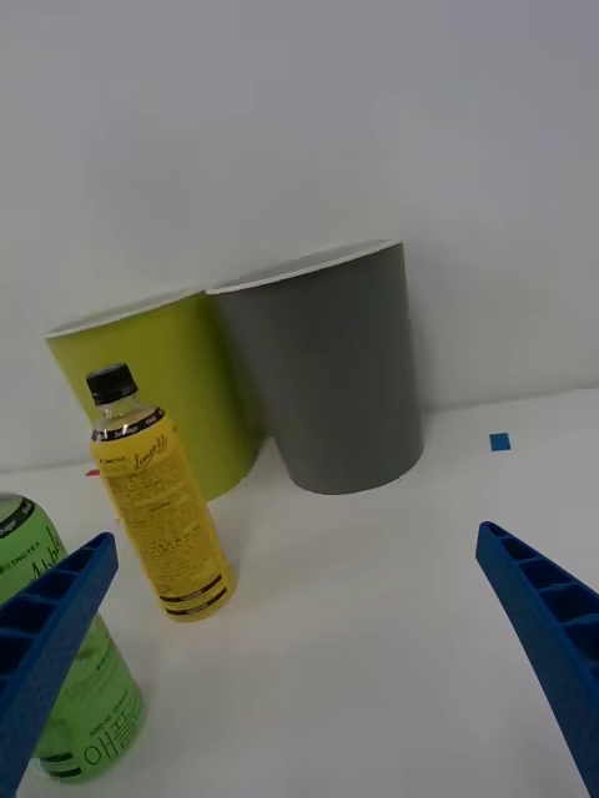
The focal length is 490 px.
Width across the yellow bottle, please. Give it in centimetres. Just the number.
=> 6
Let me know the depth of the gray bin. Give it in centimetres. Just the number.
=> 44
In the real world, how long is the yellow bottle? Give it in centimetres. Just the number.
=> 20
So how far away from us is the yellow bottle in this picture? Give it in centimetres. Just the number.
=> 34
